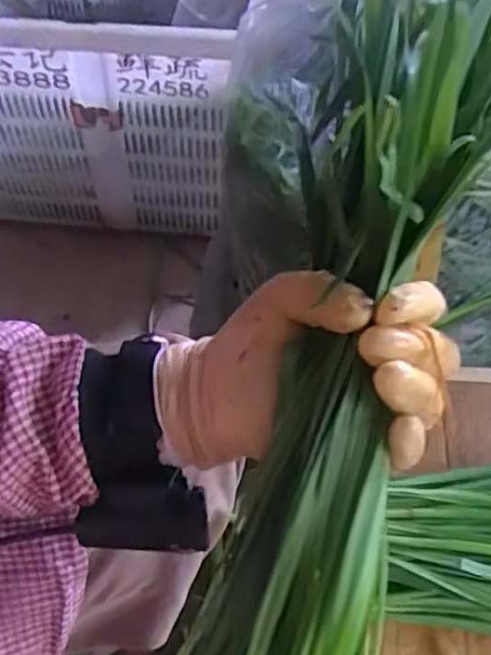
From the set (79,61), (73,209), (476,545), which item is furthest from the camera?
(73,209)

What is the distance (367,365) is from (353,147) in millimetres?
96

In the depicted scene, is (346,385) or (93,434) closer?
(346,385)

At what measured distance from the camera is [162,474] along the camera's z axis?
350mm

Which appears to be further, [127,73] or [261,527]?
[127,73]

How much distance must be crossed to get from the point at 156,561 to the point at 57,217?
79.4 centimetres

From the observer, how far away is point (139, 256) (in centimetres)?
113.3

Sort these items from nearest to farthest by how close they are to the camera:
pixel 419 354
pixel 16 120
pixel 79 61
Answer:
pixel 419 354 < pixel 79 61 < pixel 16 120

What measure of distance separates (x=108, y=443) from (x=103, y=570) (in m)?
0.12

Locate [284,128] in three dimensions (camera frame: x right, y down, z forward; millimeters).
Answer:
(30, -157, 580)

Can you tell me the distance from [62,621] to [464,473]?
1.126ft

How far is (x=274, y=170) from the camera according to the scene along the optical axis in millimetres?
593

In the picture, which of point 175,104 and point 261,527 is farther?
point 175,104

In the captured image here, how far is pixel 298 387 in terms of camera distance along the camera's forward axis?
1.022ft

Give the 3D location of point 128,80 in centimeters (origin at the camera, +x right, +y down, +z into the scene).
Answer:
(-14.7, -30.2, 88.8)

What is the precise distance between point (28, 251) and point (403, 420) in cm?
96.7

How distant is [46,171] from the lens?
102.7 centimetres

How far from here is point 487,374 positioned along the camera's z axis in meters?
0.68

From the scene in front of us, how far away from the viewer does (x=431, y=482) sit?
0.56 metres

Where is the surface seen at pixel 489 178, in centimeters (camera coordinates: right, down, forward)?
(20.0, -12.0, 59.6)

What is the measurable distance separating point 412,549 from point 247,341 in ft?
0.90

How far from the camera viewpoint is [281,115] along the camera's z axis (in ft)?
1.88

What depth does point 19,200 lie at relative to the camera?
108.6 centimetres
